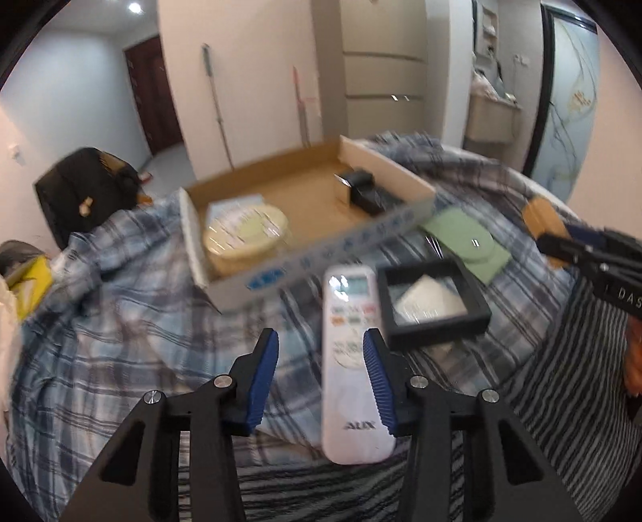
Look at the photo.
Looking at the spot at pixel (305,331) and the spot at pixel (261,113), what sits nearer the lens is the spot at pixel (305,331).
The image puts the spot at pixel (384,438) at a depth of one hundred seven millimetres.
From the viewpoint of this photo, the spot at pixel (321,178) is three hundred twenty-three millimetres away.
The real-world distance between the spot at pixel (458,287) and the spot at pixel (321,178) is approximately two hundred thirty-six millimetres.
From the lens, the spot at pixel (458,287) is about one hundred sixty-one millimetres away.
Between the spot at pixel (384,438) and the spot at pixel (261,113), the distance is one thousand six hundred ninety-seven millimetres.
